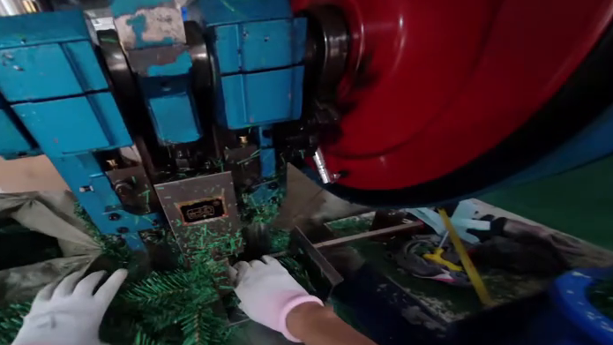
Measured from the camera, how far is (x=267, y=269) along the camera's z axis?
0.395 metres

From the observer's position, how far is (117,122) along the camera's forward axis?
0.161 metres

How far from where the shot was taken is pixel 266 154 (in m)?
0.294

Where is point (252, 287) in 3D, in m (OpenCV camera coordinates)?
(-0.068, 0.204, 0.349)

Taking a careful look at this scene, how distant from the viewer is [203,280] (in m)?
0.333

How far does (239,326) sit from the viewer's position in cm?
37.4

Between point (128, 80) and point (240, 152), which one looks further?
point (240, 152)

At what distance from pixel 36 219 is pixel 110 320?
515 millimetres

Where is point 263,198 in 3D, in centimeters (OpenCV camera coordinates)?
(-4.6, 3.9, 30.9)

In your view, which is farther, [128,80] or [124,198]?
[124,198]

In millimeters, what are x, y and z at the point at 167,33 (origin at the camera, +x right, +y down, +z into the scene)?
(-79, -106, 156)

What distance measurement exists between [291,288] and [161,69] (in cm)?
35.9

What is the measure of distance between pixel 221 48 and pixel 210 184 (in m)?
0.133

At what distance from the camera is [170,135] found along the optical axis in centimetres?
20.6

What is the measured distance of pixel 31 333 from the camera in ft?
0.634

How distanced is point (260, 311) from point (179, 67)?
0.358 m

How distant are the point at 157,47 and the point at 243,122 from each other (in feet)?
0.263

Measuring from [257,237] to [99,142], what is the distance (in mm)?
367

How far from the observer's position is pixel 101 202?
231 millimetres

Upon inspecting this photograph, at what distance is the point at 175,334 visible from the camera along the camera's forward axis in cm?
33.6
